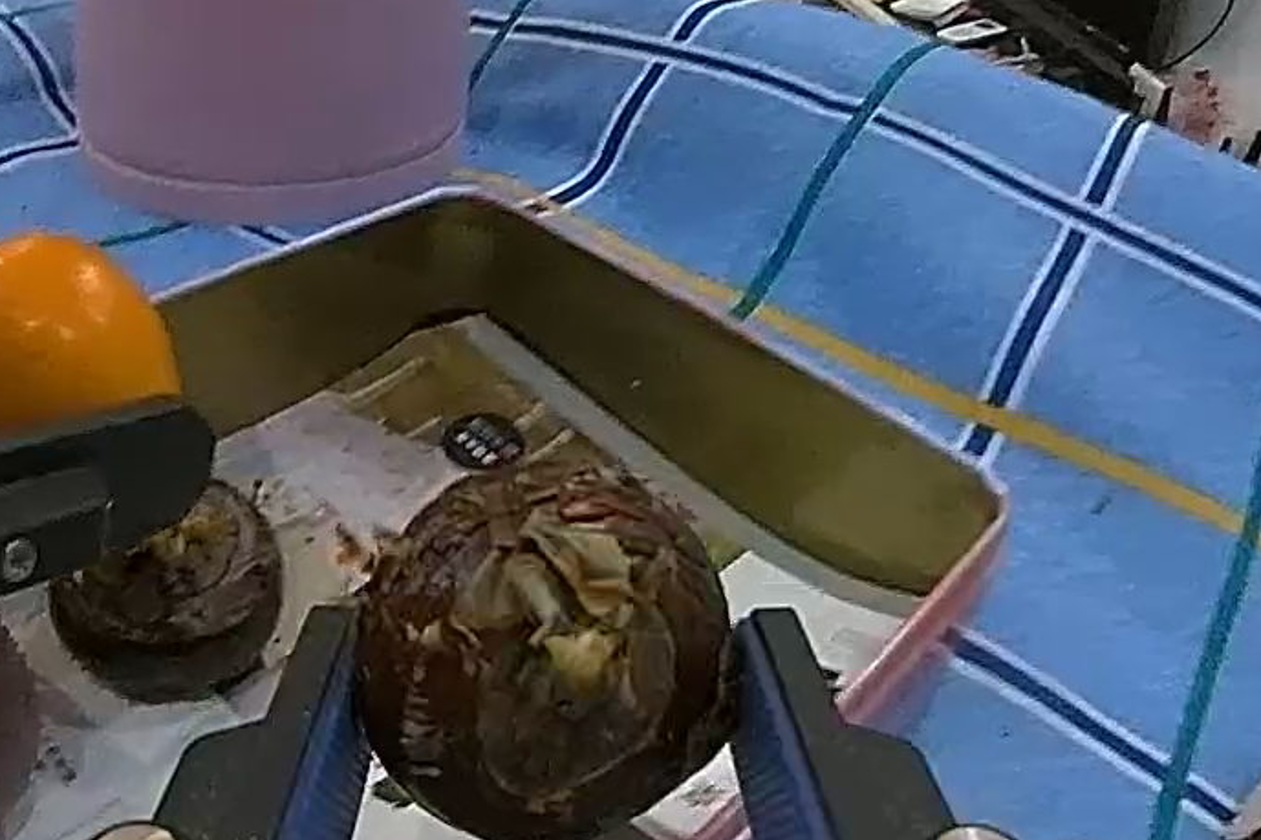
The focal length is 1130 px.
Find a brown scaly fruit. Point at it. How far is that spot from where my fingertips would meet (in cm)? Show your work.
Where the fingertips would meet: pixel (553, 660), depth: about 12.9 cm
Brown scaly fruit: pixel (542, 678), depth: about 9.9 cm
Forward = object depth - fingertip depth = 9.9 - 12.9 = -3.0 cm
Right of the fingertips: about -0.1 cm
Down from the fingertips: about -0.7 cm
Total distance = sqrt(forward^2 + right^2 + down^2) = sqrt((-3.0)^2 + (-0.1)^2 + (-0.7)^2) = 3.1 cm
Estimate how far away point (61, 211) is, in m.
0.33
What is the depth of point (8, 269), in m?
0.14
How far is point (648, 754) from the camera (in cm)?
10.3
